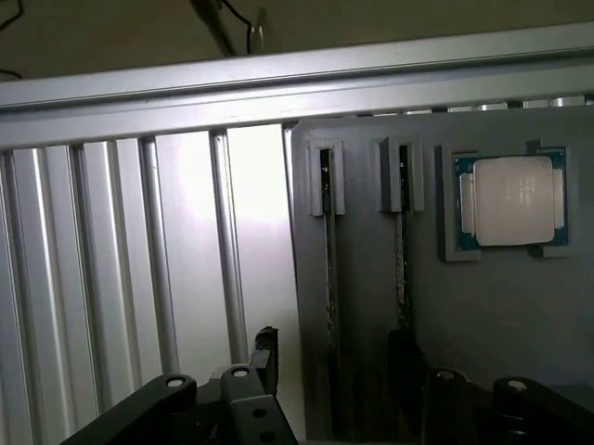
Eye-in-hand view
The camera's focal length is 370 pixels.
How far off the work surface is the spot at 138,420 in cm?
11.5 cm

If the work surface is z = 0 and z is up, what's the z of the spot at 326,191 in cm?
2.4 cm

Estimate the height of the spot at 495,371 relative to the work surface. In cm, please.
0.0 cm

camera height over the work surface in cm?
19.3 cm

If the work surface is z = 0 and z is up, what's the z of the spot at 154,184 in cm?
0.0 cm

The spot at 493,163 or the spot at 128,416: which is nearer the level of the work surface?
The spot at 493,163

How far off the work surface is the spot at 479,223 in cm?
1.5 cm

